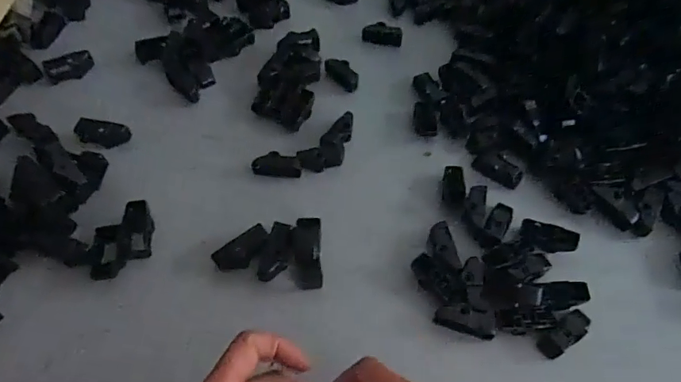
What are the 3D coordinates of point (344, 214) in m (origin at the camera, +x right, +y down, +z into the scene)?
(0.003, 0.021, 0.432)

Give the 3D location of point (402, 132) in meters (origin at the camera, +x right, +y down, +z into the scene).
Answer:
(0.063, -0.059, 0.479)

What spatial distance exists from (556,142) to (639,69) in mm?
102

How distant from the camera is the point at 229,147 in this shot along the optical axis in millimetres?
462

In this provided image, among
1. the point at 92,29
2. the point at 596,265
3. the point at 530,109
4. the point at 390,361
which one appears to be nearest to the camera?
the point at 390,361

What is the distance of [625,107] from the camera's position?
17.50 inches

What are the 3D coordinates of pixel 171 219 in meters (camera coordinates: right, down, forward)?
(-0.153, 0.026, 0.427)

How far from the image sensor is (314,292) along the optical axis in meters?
0.388

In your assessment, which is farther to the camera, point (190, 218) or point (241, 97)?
point (241, 97)

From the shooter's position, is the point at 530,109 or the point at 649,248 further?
the point at 530,109

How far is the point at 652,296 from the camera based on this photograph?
1.272 feet

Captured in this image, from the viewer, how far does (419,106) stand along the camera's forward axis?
49.2cm

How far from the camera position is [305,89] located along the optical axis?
0.500 metres

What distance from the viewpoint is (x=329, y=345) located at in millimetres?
359

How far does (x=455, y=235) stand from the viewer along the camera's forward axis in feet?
1.324

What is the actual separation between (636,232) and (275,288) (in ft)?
1.033

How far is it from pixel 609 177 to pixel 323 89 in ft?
0.964

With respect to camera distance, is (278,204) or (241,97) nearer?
(278,204)

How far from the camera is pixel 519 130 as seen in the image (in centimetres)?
45.7

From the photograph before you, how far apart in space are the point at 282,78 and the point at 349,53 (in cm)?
9.6

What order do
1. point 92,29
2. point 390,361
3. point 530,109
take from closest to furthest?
point 390,361 → point 530,109 → point 92,29

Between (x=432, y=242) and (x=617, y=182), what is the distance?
0.600ft

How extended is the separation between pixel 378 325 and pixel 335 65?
286mm
